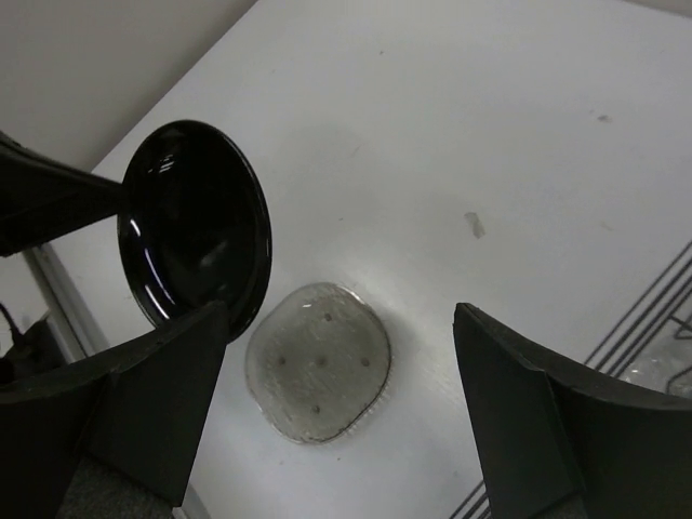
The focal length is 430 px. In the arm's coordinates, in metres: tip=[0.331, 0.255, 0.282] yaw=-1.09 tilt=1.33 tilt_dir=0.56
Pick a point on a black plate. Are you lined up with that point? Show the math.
Black plate: pixel (193, 229)
Going straight down, the gripper lands at: (446, 400)
Error right in the image ≈ -0.137 m
Error up in the image ≈ 0.095 m
Image right, in the arm's axes = (cos(yaw), sin(yaw)) = (cos(-1.09), sin(-1.09)) = (0.462, -0.887)
Image up, in the arm's axes = (-sin(yaw), cos(yaw)) = (0.887, 0.462)
Move = error right × image right + error up × image up = -0.137 × (0.462, -0.887) + 0.095 × (0.887, 0.462) = (0.021, 0.165) m
Target = tip + move = (0.331, 0.255) + (0.021, 0.165) = (0.352, 0.420) m
Distance to move = √(0.021² + 0.165²) = 0.166 m
Lined up (within 0.02 m)? 0.166 ≥ 0.02, so no
